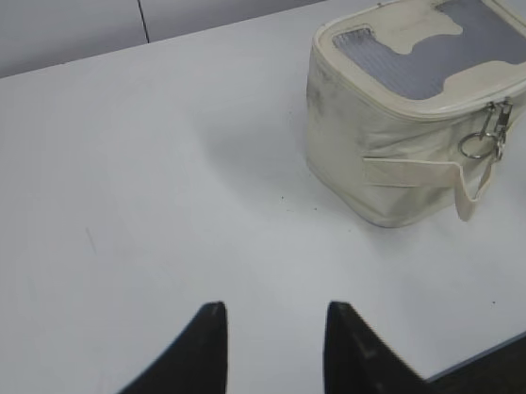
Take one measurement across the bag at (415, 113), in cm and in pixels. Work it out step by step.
Real size ≈ 17.6 cm
Opposite edges: (308, 113), (521, 113)
Size in pixels = 521 − 308 = 213 px
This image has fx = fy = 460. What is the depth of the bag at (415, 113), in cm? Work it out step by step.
Depth = focal length × real size ÷ size in pixels = 460 × 17.6 ÷ 213 = 38.0 cm
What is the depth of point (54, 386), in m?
0.351
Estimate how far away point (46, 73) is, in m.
0.640
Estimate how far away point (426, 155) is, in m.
0.362
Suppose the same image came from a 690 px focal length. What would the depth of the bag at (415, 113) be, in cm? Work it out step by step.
Depth = focal length × real size ÷ size in pixels = 690 × 17.6 ÷ 213 = 57.0 cm
